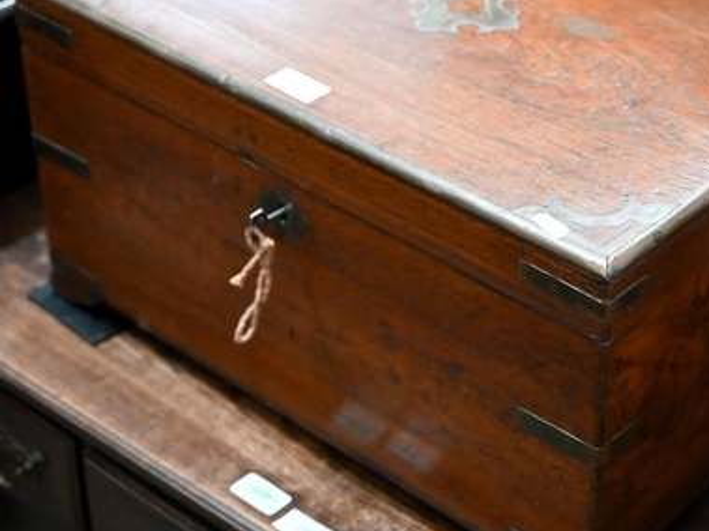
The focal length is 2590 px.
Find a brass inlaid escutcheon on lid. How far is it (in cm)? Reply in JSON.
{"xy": [459, 17], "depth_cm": 171.8}
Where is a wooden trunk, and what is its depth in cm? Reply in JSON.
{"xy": [474, 182], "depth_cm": 157.2}
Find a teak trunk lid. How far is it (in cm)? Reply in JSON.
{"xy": [483, 47], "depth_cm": 168.8}
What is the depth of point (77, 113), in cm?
178.9
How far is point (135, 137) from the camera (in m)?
1.75
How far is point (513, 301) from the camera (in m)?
1.57
